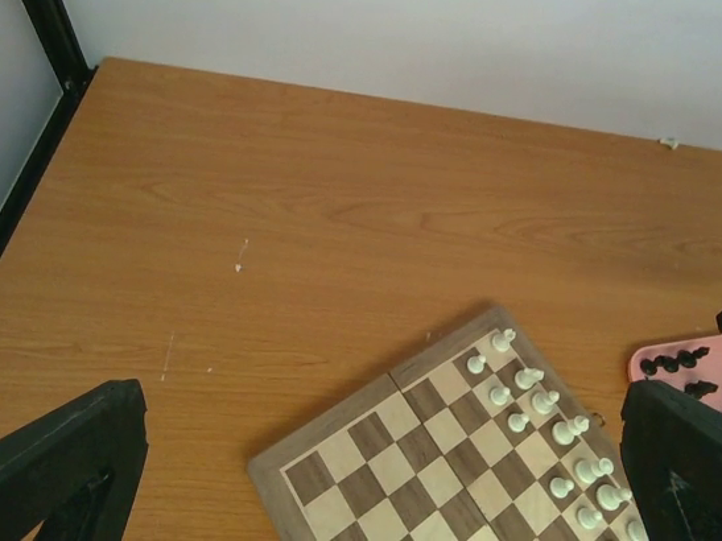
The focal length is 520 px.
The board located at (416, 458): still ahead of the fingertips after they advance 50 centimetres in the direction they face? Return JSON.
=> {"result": false}
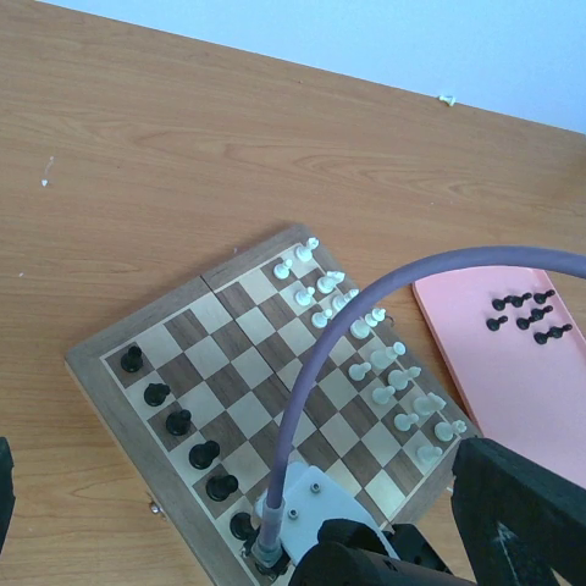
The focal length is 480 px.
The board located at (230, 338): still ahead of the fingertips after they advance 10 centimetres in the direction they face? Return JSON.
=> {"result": true}
